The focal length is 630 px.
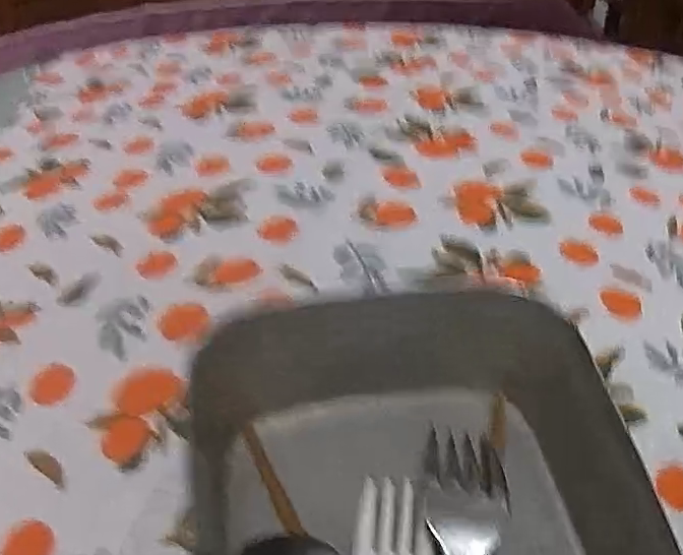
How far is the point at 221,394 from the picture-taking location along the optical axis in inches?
7.76

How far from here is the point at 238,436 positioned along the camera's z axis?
21.8 centimetres

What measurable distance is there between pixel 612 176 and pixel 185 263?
266 millimetres

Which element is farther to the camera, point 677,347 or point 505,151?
point 505,151

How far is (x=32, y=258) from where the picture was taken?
1.022ft

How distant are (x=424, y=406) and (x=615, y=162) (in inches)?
10.14

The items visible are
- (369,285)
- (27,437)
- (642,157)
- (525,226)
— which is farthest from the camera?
(642,157)

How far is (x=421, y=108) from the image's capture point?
436 mm

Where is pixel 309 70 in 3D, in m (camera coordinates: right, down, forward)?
(-0.029, -0.170, 0.492)

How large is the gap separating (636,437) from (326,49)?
42.9cm

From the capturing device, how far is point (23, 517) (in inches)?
7.73

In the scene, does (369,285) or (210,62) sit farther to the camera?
(210,62)

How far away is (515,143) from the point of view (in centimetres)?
40.1

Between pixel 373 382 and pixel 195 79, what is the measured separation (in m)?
0.352

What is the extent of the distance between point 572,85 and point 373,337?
38.5cm

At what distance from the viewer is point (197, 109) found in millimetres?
439

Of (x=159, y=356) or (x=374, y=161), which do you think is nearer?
(x=159, y=356)

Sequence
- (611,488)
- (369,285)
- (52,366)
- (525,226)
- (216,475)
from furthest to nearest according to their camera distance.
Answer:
(525,226) → (369,285) → (52,366) → (216,475) → (611,488)

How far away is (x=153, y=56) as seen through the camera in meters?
0.537

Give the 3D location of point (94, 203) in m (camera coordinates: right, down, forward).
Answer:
(-0.144, -0.049, 0.347)

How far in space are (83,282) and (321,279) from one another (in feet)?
0.391

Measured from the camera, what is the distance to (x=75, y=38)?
97.6 centimetres

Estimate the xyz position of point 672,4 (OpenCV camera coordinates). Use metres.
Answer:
(0.474, -0.449, 0.801)
